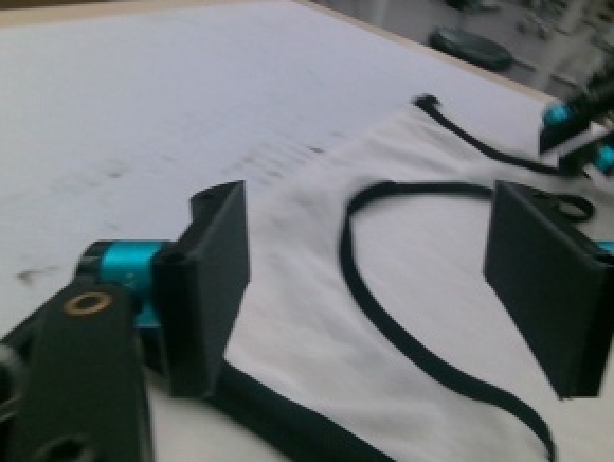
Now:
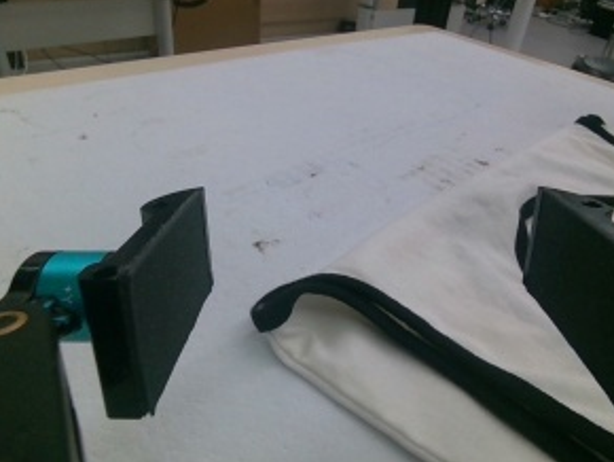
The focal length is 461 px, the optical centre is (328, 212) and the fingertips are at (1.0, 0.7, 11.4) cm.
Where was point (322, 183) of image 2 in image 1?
[126, 185]
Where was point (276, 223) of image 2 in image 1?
[56, 244]
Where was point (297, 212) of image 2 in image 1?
[87, 227]
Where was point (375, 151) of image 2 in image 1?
[198, 141]
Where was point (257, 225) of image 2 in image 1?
[28, 249]
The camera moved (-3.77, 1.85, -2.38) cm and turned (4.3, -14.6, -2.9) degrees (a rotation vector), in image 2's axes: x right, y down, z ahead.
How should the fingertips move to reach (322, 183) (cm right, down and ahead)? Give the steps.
In image 1: (126, 185)
Lens distortion: small
With the camera's turn undone = (126, 185) rotated by (-4.3, 14.6, 2.9) degrees = (255, 214)
Shift in x = 255 - 322 = -67 px
Pixels from centre = 255 - 328 = -73 px
Depth = (focal length * move right - pixels from centre * move ahead) / shift = (461 * (-3.77) - (-73) * (-2.38)) / (-67) = (-1737.97 - 173.74) / (-67) = -1911.71 / (-67) = 28.5 cm
Right of the camera = (x - centre x) * depth / focal length = (322 - 328) * 28.5 / 461 = -0.4 cm
Down from the camera = (y - centre y) * depth / focal length = (183 - 212) * 28.5 / 461 = -1.8 cm
From the fingertips = (right, down, depth) - fingertips = (-0.4, -1.8, 28.5) - (1.0, 0.7, 11.4) = (-1.4, -2.5, 17.1) cm
Is that point where the fingertips would close? no
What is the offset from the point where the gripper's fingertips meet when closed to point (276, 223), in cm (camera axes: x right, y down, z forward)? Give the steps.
In image 1: (56, 244)
Lens distortion: small
With the camera's turn undone = (56, 244) rotated by (-4.3, 14.6, 2.9) degrees = (193, 264)
Shift in x = 193 - 276 = -83 px
Pixels from centre = 193 - 328 = -135 px
Depth = (focal length * move right - pixels from centre * move ahead) / shift = (461 * (-3.77) - (-135) * (-2.38)) / (-83) = (-1737.97 - 321.3) / (-83) = -2059.27 / (-83) = 24.8 cm
Right of the camera = (x - centre x) * depth / focal length = (276 - 328) * 24.8 / 461 = -2.8 cm
Down from the camera = (y - centre y) * depth / focal length = (223 - 212) * 24.8 / 461 = 0.6 cm
From the fingertips = (right, down, depth) - fingertips = (-2.8, 0.6, 24.8) - (1.0, 0.7, 11.4) = (-3.8, -0.1, 13.4) cm
Is that point where the fingertips would close? no
